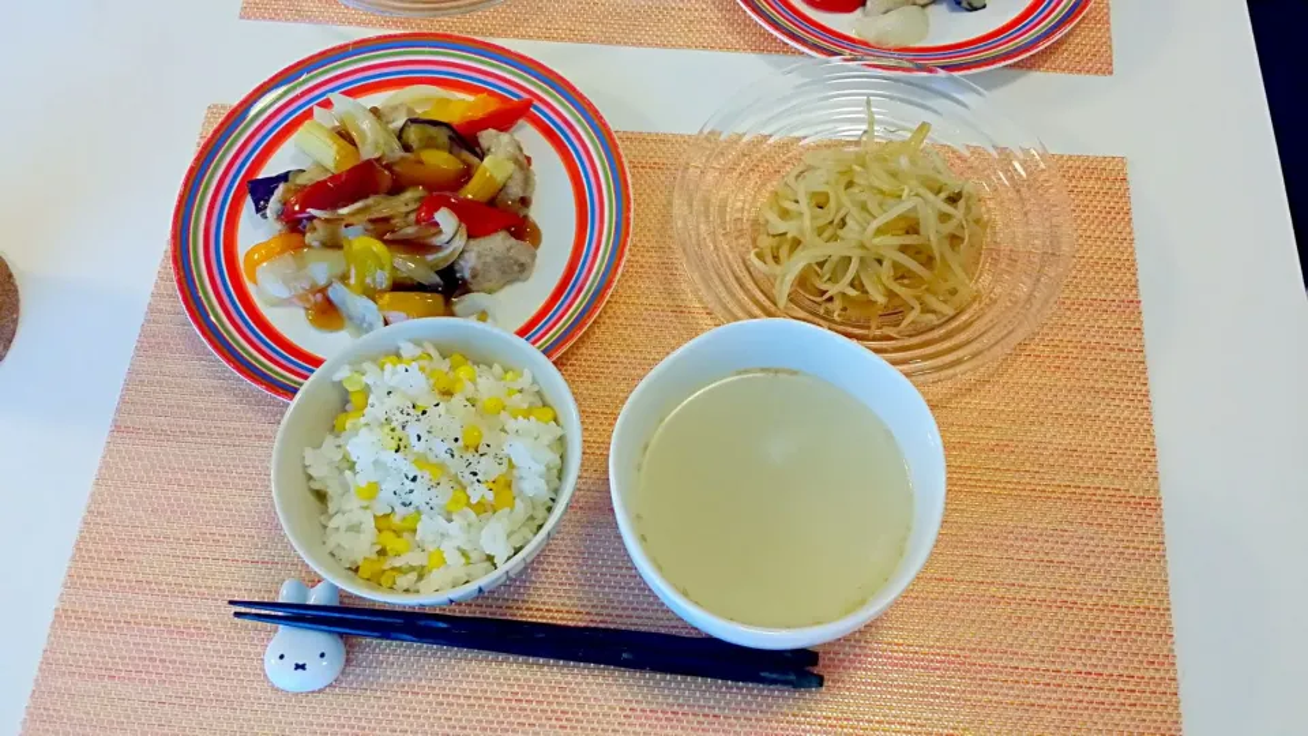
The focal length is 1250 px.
the striped ceramic plate located at <372, 75> depth (from camera) (inches):
22.5
viewer distance to the white rice bowl located at <435, 470> (inches):
17.9
foreground pick, the clear glass bowl located at <898, 109> vs the black chopstick located at <555, 634>:
black chopstick
Euclidean pixel <1190, 361>–the clear glass bowl located at <898, 109> (inches):
6.6
